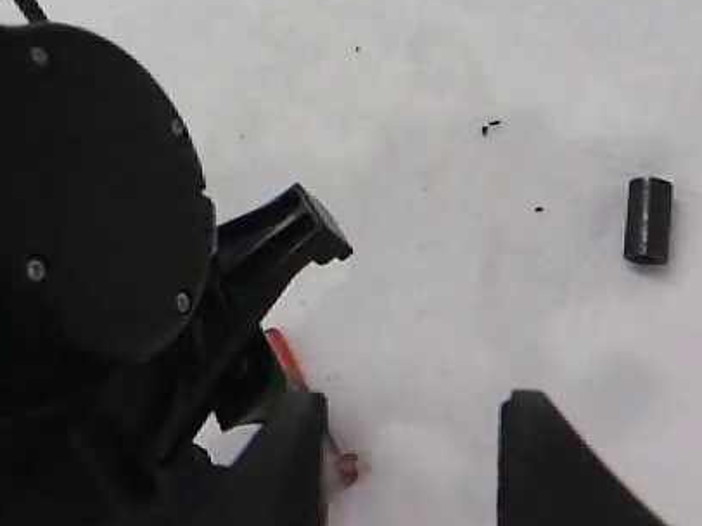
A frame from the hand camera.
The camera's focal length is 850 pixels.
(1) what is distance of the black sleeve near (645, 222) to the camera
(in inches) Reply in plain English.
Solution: The black sleeve near (645, 222) lies at roughly 13.2 in from the camera.
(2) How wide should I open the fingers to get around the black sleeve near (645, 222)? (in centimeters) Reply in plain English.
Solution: For the black sleeve near (645, 222), the width is 1.8 cm.
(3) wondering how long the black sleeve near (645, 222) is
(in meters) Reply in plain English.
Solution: From one end to the other, the black sleeve near (645, 222) is roughly 0.035 m.
